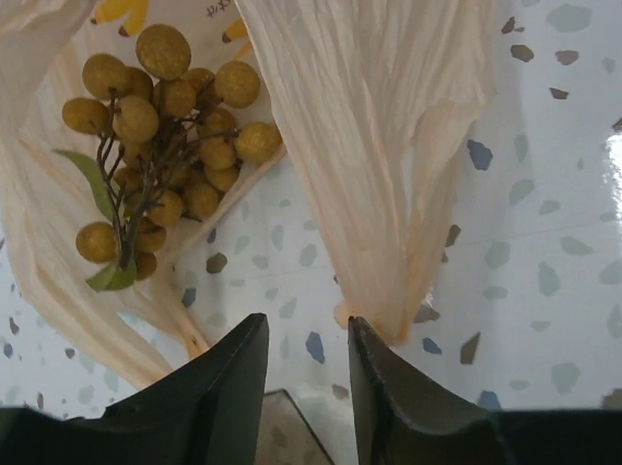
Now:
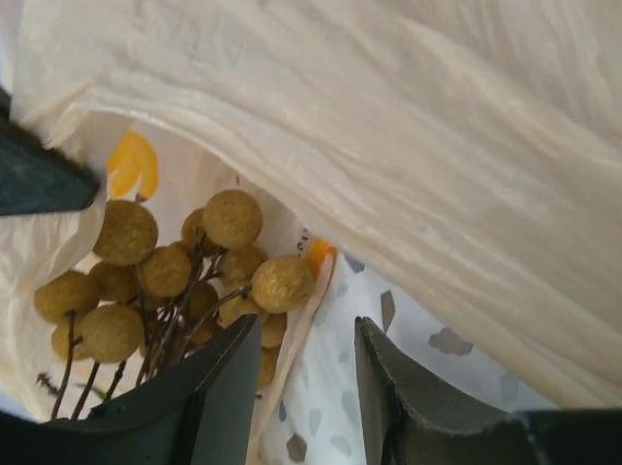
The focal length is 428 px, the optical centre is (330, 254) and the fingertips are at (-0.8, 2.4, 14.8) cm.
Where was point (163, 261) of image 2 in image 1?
[184, 89]
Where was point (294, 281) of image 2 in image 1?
[271, 139]
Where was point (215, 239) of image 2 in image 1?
[220, 92]
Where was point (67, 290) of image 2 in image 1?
[119, 72]
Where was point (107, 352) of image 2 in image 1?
[136, 129]
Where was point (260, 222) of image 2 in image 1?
[257, 96]
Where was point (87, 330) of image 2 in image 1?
[127, 106]
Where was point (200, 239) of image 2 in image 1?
[206, 85]
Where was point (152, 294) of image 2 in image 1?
[166, 108]
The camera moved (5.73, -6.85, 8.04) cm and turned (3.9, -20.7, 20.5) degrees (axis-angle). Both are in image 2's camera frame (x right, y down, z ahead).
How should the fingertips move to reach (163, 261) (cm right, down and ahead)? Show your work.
In image 1: (184, 89)
Lens distortion: small
With the camera's turn undone = (184, 89) rotated by (-3.9, 20.7, -20.5) degrees = (304, 161)
Disparity in x = 304 - 163 = 141 px
Pixels from centre = 304 - 330 = -26 px
Depth = (focal length * move right - pixels from centre * move ahead) / disparity = (428 * 5.73 - (-26) * 8.04) / 141 = (2452.44 - (-209.04)) / 141 = 2661.48 / 141 = 18.9 cm
Right of the camera = (x - centre x) * depth / focal length = (163 - 330) * 18.9 / 428 = -7.4 cm
Down from the camera = (y - centre y) * depth / focal length = (261 - 254) * 18.9 / 428 = 0.3 cm
Offset = (right, down, depth) - fingertips = (-7.4, 0.3, 18.9) - (-0.8, 2.4, 14.8) = (-6.6, -2.1, 4.1) cm
Between the fingers? no
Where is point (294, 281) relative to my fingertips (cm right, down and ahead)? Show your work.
In image 1: (271, 139)
Lens distortion: small
With the camera's turn undone = (271, 139) rotated by (-3.9, 20.7, -20.5) degrees = (393, 169)
Disparity in y = 169 - 281 = -112 px
Pixels from centre = 169 - 254 = -85 px
Depth = (focal length * move down - pixels from centre * move ahead) / disparity = (428 * (-6.85) - (-85) * 8.04) / (-112) = (-2931.8 - (-683.4)) / (-112) = -2248.4 / (-112) = 20.1 cm
Right of the camera = (x - centre x) * depth / focal length = (294 - 330) * 20.1 / 428 = -1.7 cm
Down from the camera = (y - centre y) * depth / focal length = (281 - 254) * 20.1 / 428 = 1.3 cm
Offset = (right, down, depth) - fingertips = (-1.7, 1.3, 20.1) - (-0.8, 2.4, 14.8) = (-0.9, -1.1, 5.3) cm
Between the fingers? no
